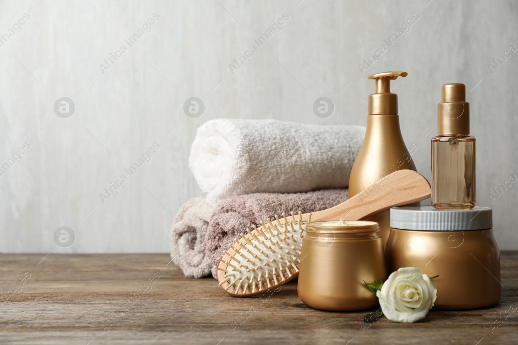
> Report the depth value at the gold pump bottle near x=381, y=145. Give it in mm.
674 millimeters
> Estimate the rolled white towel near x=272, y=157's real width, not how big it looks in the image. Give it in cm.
8.5 centimeters
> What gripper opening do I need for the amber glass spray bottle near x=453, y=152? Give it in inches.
1.6 inches
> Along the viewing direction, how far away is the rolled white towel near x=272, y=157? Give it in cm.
73.5 centimeters
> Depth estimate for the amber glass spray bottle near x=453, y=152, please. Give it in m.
0.607 meters
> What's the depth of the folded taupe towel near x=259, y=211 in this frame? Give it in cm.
69.4 centimeters
